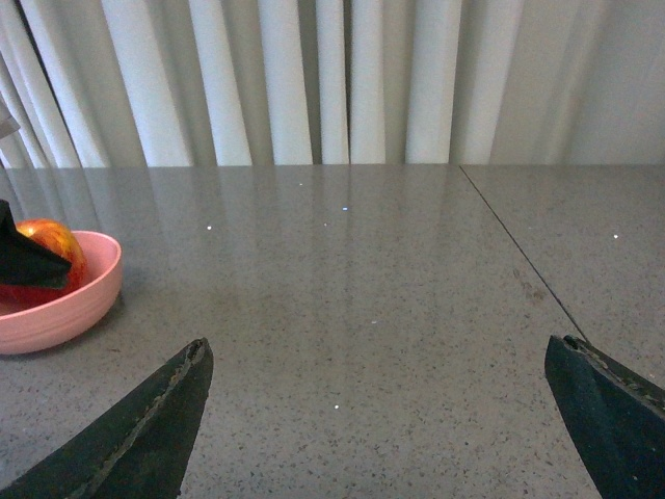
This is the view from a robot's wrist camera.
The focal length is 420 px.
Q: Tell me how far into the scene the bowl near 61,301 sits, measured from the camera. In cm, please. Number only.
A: 29.2
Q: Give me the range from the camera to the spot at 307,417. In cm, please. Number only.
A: 27.0
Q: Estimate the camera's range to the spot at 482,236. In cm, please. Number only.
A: 48.3
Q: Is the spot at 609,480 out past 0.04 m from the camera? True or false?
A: True
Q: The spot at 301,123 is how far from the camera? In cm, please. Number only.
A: 70.2
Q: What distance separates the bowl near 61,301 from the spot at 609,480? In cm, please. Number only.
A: 32.6
